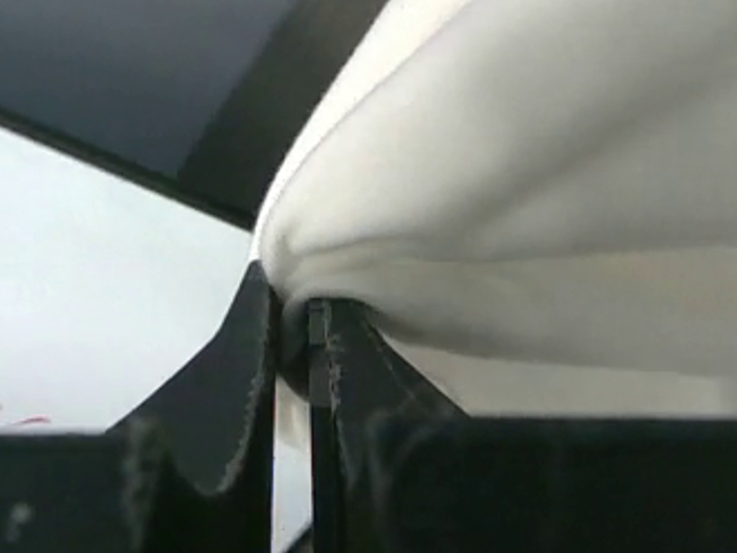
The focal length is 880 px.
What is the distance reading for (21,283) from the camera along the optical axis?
34.5cm

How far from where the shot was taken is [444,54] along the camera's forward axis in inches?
5.73

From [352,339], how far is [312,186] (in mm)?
43

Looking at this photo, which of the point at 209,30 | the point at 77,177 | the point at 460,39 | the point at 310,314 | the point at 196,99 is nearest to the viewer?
the point at 310,314

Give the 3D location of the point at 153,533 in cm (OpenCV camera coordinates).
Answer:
(-1.0, 1.1, 4.0)

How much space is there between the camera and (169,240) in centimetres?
32.4

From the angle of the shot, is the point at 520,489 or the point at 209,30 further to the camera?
the point at 209,30

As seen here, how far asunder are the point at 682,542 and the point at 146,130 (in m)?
0.52

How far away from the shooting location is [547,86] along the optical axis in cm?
14.8

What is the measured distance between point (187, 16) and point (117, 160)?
0.17 metres

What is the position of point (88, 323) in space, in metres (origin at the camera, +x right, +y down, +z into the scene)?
(-0.114, 0.019, 0.357)

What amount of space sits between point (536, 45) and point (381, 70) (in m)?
0.03

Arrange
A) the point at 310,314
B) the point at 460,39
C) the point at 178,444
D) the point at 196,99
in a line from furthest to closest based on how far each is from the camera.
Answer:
the point at 196,99
the point at 460,39
the point at 310,314
the point at 178,444

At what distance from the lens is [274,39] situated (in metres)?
0.48

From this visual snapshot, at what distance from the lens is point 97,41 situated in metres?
0.44

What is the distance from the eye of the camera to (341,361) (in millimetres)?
103

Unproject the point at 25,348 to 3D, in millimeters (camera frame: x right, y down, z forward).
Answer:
(-146, 30, 371)

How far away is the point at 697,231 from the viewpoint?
0.18 m

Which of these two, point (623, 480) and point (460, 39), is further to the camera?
point (460, 39)

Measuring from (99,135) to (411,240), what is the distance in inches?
15.84

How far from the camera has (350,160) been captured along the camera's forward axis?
14.7 centimetres

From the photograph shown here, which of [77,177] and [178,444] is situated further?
[77,177]

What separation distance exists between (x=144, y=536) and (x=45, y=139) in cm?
28.5
